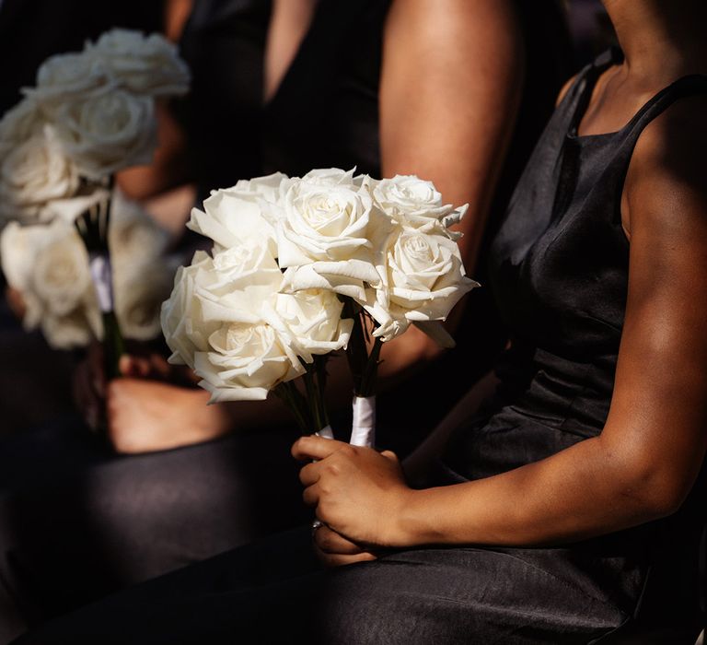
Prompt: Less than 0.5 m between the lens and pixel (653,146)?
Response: no

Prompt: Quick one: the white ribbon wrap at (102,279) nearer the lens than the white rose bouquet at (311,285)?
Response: no

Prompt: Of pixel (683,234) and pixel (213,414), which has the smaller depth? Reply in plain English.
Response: Comparing pixel (683,234) and pixel (213,414), the smaller distance from the camera belongs to pixel (683,234).

